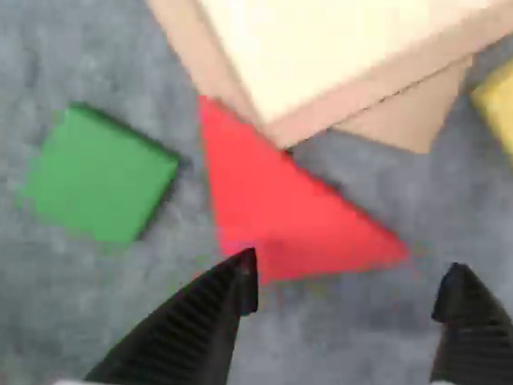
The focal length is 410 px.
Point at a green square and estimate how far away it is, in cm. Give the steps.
Position in the image: (98, 179)
Endpoints: (71, 230), (126, 128)
Apparent size = sqrt((126 - 71)^2 + (230 - 128)^2) = 116 px
Actual size: about 3.6 cm
Distance from the camera = focal length * actual size / apparent size = 410 * 3.6 / 116 = 12.7 cm
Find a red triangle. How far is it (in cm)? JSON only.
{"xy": [304, 232], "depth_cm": 13.7}
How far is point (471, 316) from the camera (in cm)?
9.5
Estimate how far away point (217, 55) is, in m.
0.11
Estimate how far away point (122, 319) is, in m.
0.15
